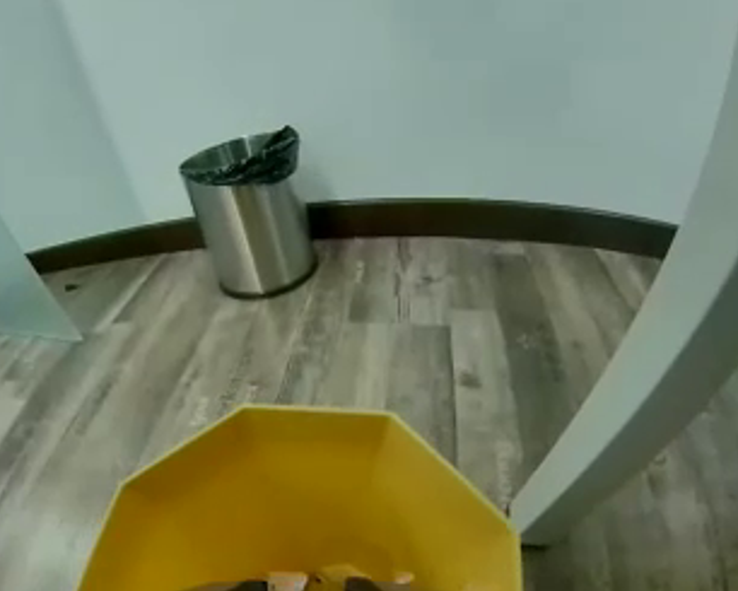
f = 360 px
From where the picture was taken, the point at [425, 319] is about 71.4 cm away.
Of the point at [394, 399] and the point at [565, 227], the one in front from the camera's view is the point at [394, 399].
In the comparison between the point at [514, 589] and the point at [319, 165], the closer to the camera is the point at [514, 589].
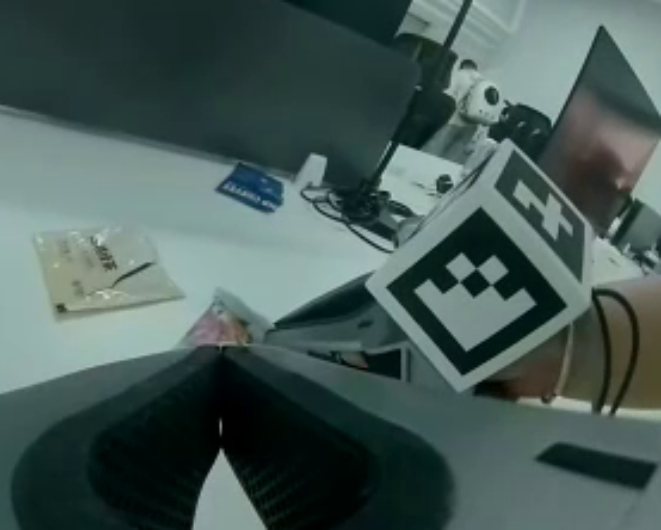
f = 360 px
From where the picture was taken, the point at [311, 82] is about 48.0 cm away.
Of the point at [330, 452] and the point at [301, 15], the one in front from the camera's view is the point at [330, 452].
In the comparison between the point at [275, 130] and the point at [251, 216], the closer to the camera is the point at [251, 216].
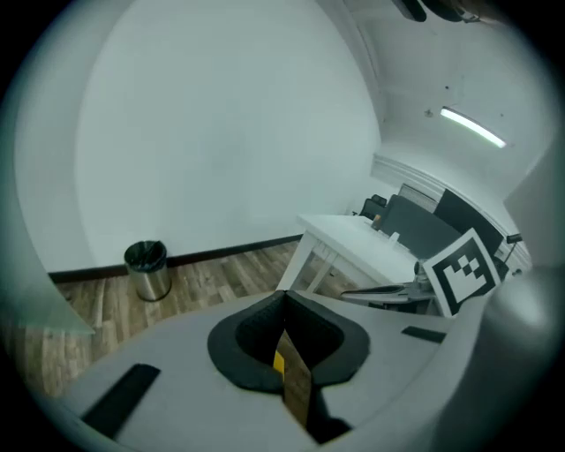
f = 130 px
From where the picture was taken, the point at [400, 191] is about 271.5 cm away.
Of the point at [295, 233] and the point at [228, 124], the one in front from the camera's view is the point at [228, 124].
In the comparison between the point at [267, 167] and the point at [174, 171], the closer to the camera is the point at [174, 171].
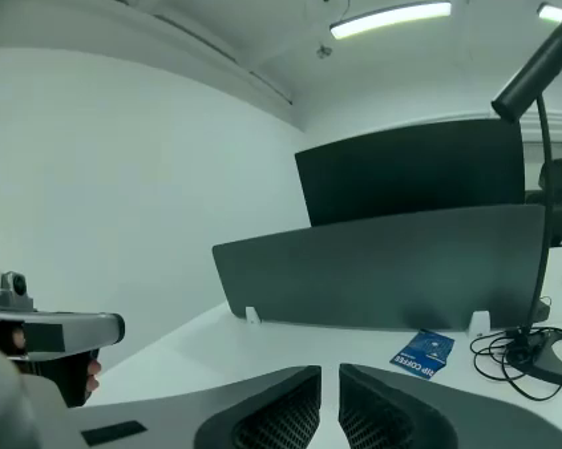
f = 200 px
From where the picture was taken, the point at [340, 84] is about 298.0 cm away.
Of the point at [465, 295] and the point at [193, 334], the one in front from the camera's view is the point at [465, 295].
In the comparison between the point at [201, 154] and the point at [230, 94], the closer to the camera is the point at [201, 154].
